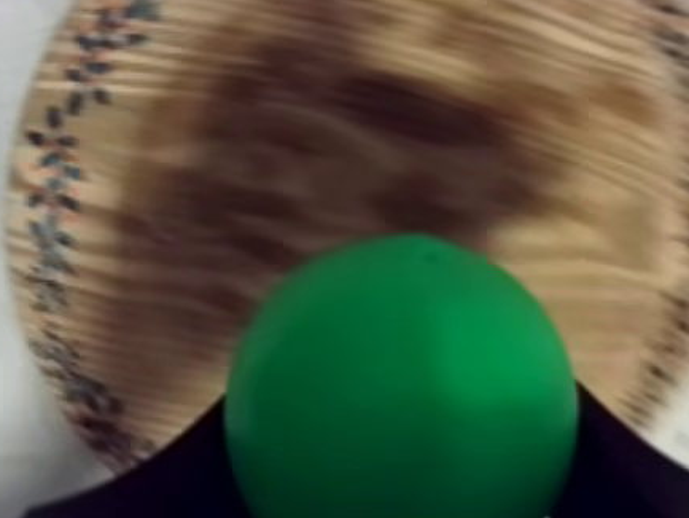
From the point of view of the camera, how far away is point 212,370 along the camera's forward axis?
23.7 cm

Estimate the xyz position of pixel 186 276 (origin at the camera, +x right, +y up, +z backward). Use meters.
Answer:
(-0.059, -0.006, -0.226)

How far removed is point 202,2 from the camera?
0.641ft

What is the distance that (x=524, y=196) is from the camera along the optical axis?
230 mm

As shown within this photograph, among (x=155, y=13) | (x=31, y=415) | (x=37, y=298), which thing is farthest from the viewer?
(x=31, y=415)

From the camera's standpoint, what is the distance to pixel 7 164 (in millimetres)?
207

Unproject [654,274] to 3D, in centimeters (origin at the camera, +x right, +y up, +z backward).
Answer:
(13.2, -0.7, -24.1)

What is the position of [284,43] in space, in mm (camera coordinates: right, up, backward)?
(-22, 74, -205)

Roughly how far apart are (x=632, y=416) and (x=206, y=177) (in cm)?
21.1

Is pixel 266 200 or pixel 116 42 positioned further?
pixel 266 200

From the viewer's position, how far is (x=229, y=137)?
0.701ft

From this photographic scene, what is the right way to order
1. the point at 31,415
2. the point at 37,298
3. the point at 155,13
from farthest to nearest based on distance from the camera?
the point at 31,415
the point at 37,298
the point at 155,13

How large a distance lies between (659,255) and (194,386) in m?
0.200

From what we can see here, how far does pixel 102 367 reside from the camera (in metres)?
0.228

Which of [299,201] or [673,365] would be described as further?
[673,365]

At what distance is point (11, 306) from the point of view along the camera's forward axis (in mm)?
223

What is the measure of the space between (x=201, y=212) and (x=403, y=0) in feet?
0.341

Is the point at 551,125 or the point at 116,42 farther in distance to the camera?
the point at 551,125

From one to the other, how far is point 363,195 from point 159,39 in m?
0.093

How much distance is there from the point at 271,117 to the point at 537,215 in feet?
0.354

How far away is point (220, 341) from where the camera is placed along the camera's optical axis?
235mm

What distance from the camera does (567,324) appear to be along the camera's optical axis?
9.70 inches

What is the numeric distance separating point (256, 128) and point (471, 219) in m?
0.087
